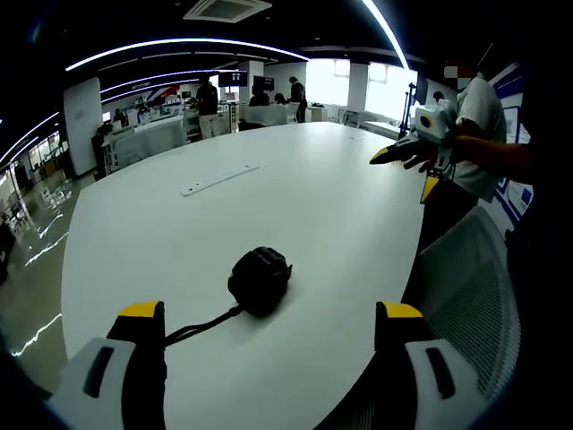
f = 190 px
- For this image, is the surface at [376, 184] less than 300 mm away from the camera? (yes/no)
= No.
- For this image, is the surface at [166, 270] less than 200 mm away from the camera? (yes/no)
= No.
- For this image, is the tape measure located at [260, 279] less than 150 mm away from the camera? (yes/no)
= No.
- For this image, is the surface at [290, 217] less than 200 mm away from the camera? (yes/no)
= No.
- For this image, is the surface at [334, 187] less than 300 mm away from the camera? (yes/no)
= No.
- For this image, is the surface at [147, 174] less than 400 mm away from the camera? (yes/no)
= No.
